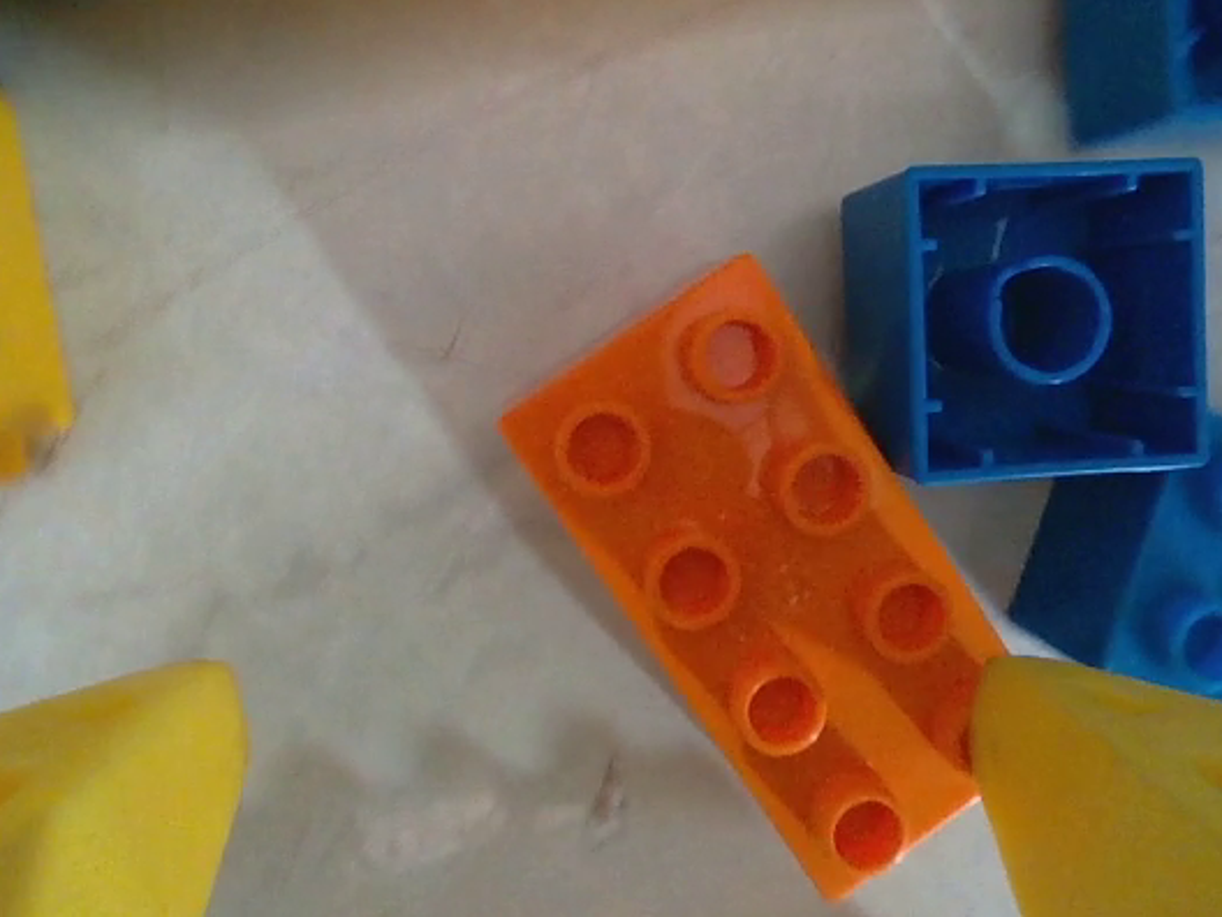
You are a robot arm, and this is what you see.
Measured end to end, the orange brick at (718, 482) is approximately 6.3 cm.
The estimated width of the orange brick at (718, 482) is 3.0 cm.
